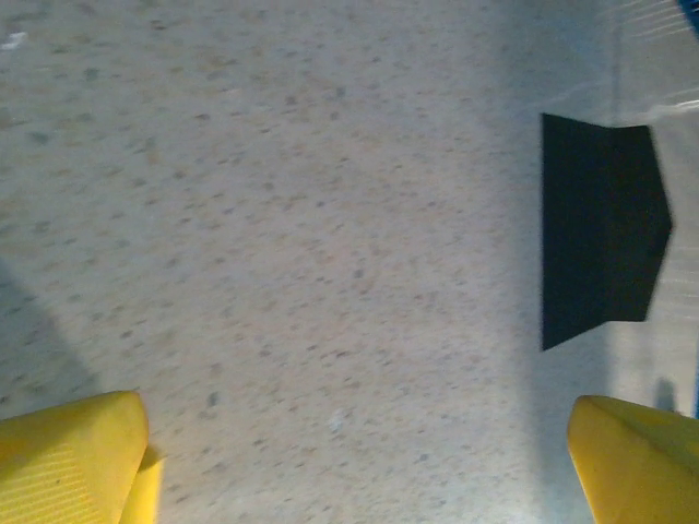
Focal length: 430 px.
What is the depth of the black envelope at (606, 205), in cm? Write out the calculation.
Actual size ≈ 17.3 cm
Opposite edges: (606, 128), (606, 321)
Size in the image = 321 - 128 = 193 px
Distance from the camera = focal length · actual size / size in the image = 430 · 17.3 / 193 = 38.5 cm
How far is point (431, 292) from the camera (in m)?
0.238
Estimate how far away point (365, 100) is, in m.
0.202
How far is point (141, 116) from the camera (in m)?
0.143
